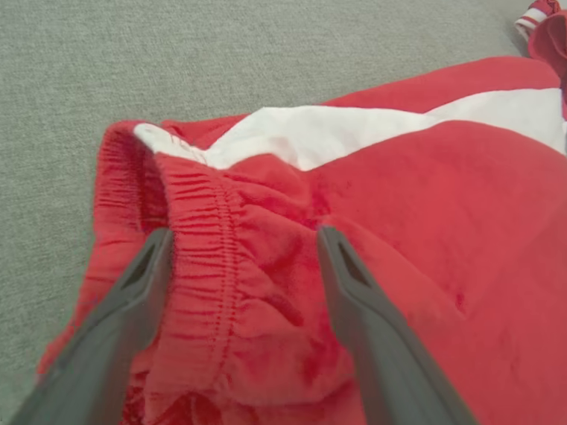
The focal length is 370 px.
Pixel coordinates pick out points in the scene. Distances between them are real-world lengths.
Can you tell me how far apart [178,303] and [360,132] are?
118 mm

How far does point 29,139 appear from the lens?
0.449ft

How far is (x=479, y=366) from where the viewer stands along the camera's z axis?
154 millimetres

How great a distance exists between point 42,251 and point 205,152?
0.236 feet

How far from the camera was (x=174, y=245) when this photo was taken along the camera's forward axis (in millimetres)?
107

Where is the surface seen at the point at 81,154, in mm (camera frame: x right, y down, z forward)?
(-85, -25, 143)

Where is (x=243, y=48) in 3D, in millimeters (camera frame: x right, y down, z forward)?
(-23, -95, 208)

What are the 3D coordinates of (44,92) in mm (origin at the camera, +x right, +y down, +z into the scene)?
(-105, -54, 148)

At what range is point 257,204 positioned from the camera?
0.127 meters

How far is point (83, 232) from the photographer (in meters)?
0.132

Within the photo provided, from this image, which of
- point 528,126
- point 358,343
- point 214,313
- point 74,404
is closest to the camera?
point 74,404

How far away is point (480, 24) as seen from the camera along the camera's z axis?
0.345m

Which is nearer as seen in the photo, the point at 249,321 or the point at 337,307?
the point at 337,307

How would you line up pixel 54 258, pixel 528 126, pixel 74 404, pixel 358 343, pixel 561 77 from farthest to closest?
pixel 561 77 → pixel 528 126 → pixel 54 258 → pixel 358 343 → pixel 74 404

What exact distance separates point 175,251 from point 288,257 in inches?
1.51

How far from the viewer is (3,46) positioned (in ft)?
0.490

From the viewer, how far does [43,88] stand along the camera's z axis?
0.149 meters

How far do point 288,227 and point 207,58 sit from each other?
0.121 meters

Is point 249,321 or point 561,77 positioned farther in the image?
point 561,77

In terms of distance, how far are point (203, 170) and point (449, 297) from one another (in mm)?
112

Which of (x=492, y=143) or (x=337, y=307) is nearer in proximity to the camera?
(x=337, y=307)

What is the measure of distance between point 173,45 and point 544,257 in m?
0.221

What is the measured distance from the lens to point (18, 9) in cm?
16.1
